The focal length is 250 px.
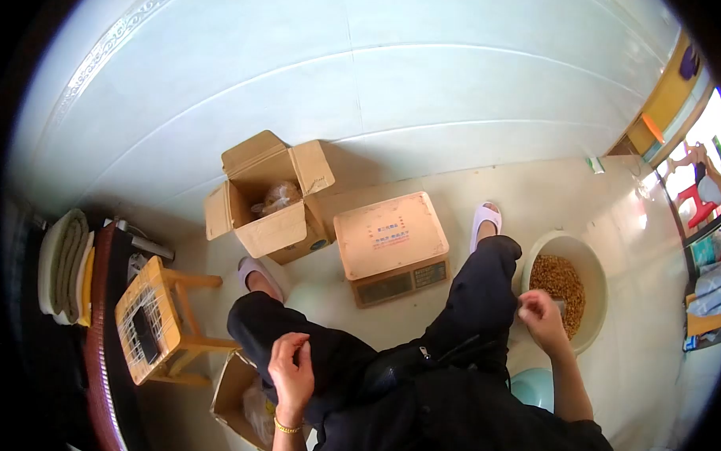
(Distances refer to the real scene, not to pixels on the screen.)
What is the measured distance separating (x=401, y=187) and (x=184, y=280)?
91.0 centimetres

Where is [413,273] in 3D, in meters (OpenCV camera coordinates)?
(0.170, 0.153, 0.759)

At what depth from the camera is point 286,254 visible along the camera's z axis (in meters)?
0.832

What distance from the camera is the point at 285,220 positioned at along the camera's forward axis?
1.999 ft

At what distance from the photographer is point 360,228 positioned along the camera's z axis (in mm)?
793

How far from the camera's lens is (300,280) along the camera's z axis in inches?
34.32

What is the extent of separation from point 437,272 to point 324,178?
0.460m

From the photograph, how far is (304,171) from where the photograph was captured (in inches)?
25.64

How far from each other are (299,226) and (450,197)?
0.646m

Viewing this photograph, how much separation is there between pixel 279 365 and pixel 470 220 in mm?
873

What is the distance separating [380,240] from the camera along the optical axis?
0.778 m

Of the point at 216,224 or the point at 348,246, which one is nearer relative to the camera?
the point at 216,224

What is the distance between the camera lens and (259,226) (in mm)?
607

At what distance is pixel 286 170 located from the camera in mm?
814

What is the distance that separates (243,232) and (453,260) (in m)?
0.731

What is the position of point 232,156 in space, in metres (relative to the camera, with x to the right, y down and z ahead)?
(-0.386, -0.209, 0.645)

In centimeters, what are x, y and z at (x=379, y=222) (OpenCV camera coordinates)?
(6.0, -1.1, 79.1)

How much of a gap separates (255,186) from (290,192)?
4.85 inches

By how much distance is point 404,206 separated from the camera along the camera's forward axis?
0.798 m
